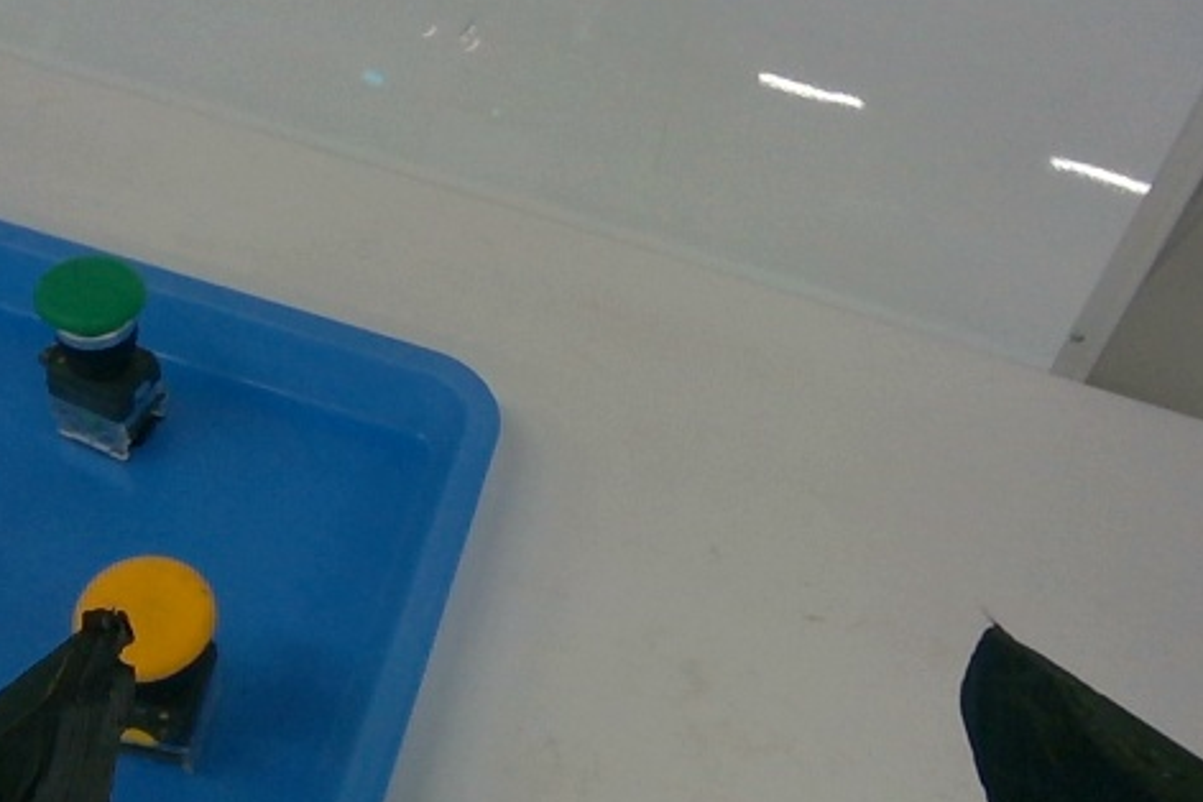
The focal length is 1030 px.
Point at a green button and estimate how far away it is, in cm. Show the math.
Pixel: (93, 300)
Edges: (34, 298), (146, 298)
Size in the image = 146 - 34 = 112 px
True size ≈ 3.7 cm
Depth = focal length * true size / size in the image = 1030 * 3.7 / 112 = 34.0 cm
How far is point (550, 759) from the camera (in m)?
0.353
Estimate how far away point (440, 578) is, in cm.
35.6
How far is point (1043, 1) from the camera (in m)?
0.480
